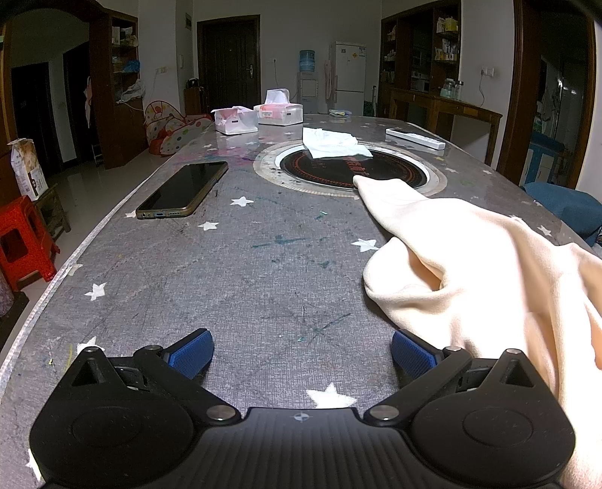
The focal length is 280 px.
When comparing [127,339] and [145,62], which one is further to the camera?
[145,62]

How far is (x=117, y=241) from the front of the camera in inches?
9.78

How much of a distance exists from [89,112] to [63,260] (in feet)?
8.235

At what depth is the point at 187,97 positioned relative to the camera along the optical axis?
3.363 meters

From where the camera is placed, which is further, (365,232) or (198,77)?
(198,77)

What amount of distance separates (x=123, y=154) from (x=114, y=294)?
3.690 meters

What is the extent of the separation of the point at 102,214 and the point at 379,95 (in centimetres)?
435.9

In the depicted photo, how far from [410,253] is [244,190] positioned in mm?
221

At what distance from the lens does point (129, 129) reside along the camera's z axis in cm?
287.4

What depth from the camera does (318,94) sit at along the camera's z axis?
405.3 cm

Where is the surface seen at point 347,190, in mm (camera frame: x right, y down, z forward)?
(57, -94, 345)

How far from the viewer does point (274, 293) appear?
192 millimetres

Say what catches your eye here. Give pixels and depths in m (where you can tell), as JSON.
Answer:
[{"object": "cream-coloured garment", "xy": [470, 271], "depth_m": 0.172}, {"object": "white tissue", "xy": [331, 143], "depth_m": 0.516}, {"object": "grey star-patterned table", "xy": [233, 271], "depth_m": 0.211}, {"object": "built-in round cooktop", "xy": [354, 169]}, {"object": "phone", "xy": [184, 188], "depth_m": 0.327}]

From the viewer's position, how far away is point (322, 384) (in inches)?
5.39

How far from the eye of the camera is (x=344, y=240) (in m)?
0.245

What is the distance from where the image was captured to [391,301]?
16.2 centimetres

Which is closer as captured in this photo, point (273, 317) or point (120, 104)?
point (273, 317)

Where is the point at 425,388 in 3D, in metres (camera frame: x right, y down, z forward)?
(0.035, 0.035, 0.069)
